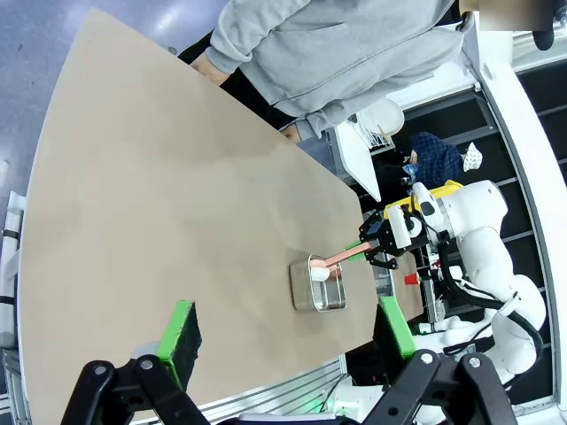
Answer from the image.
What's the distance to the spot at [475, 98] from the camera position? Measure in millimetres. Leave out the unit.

4218

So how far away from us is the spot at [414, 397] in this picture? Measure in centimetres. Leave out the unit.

8.4

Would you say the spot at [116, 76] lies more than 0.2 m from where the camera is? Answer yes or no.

Yes

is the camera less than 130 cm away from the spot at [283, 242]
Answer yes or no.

Yes

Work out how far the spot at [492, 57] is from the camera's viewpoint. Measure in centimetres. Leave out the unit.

352.3

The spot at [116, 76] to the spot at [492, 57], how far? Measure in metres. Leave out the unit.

4.974

